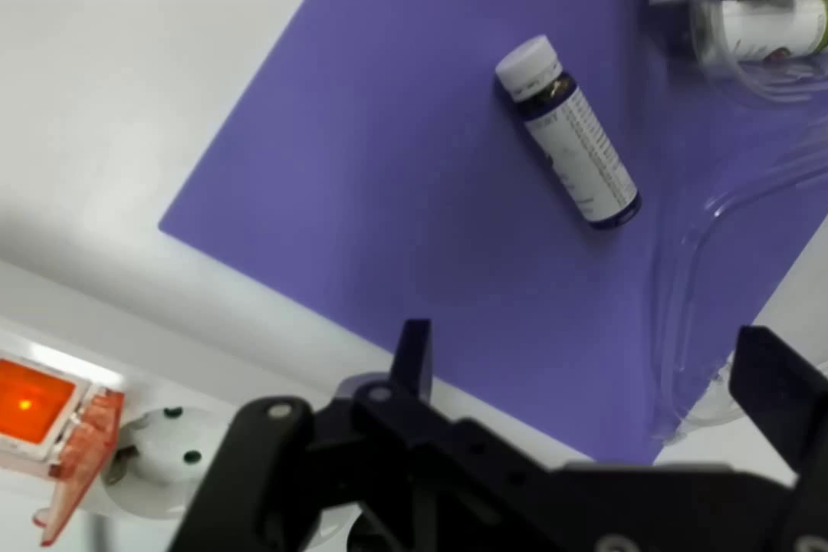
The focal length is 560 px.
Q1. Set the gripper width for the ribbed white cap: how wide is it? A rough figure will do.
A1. 22 millimetres.

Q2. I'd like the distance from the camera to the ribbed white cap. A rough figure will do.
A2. 200 millimetres.

